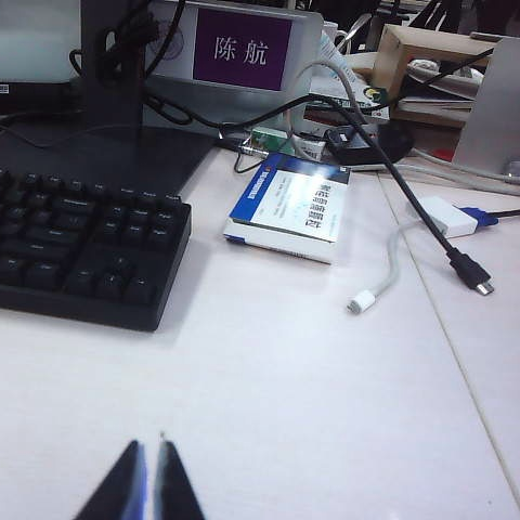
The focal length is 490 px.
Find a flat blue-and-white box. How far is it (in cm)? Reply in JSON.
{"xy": [290, 205], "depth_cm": 46.6}
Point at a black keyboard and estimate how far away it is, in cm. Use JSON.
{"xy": [7, 234], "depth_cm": 35.8}
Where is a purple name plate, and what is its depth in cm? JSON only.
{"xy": [241, 50], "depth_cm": 59.7}
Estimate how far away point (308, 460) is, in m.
0.26
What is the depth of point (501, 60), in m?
0.56
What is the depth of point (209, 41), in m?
0.60
